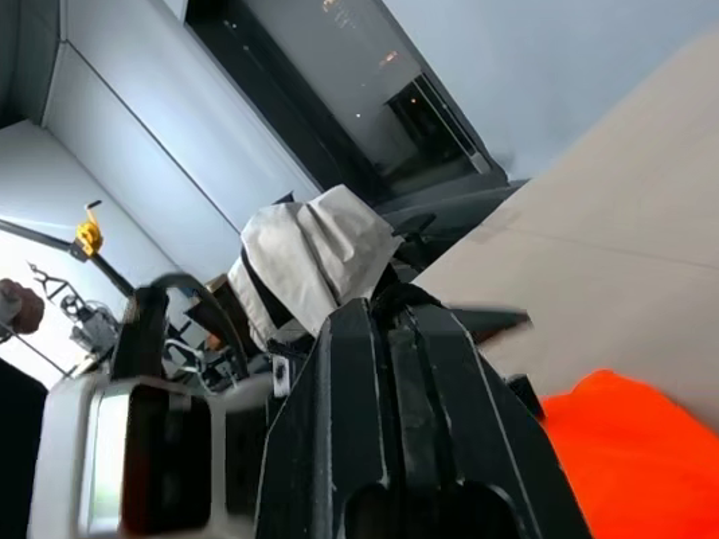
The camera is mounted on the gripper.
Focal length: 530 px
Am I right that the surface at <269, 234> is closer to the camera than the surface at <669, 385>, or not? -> no
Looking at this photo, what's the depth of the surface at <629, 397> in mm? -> 293 mm
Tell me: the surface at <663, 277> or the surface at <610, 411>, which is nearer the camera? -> the surface at <610, 411>
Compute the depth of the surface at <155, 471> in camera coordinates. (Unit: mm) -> 139 mm
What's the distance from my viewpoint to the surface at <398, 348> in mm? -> 74 mm
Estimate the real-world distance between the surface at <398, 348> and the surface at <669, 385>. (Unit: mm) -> 270 mm
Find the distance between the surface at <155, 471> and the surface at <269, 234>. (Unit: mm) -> 1291 mm
